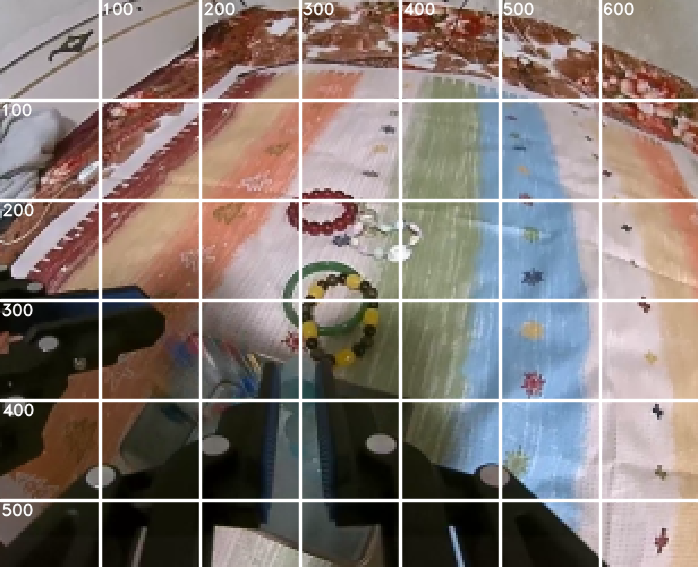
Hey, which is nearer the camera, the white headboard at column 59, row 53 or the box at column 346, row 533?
The box.
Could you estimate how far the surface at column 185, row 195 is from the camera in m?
0.425m.
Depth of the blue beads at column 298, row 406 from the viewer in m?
0.117m.
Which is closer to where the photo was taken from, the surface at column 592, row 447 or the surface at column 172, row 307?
The surface at column 592, row 447.
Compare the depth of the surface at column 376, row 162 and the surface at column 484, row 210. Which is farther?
The surface at column 376, row 162.
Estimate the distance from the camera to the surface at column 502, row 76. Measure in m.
0.652m.
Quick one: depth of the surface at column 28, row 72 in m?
0.504m.
